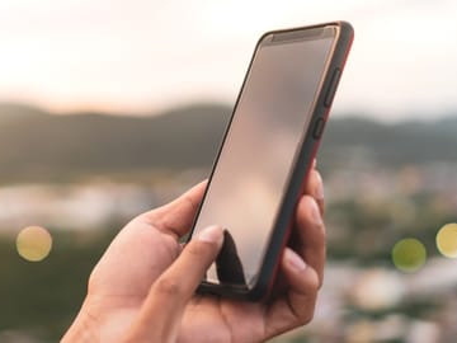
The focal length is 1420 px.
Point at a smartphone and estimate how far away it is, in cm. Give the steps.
Location: (269, 154)
Edge pixels: (224, 294), (310, 27)
Apparent size = sqrt((310 - 224)^2 + (294 - 27)^2) = 281 px
Physical size: about 15.1 cm
Depth = focal length * physical size / apparent size = 1420 * 15.1 / 281 = 76.3 cm
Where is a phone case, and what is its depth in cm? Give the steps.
Location: (297, 169)
Edge pixels: (246, 299), (338, 22)
Apparent size = sqrt((338 - 246)^2 + (299 - 22)^2) = 292 px
Physical size: about 15.2 cm
Depth = focal length * physical size / apparent size = 1420 * 15.2 / 292 = 73.9 cm
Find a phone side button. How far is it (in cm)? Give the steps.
Location: (331, 88)
Edge pixels: (326, 107), (338, 69)
Apparent size = sqrt((338 - 326)^2 + (107 - 69)^2) = 40 px
Physical size: about 2.1 cm
Depth = focal length * physical size / apparent size = 1420 * 2.1 / 40 = 74.5 cm
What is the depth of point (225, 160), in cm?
82.0
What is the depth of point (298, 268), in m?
0.750
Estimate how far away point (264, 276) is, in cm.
73.8
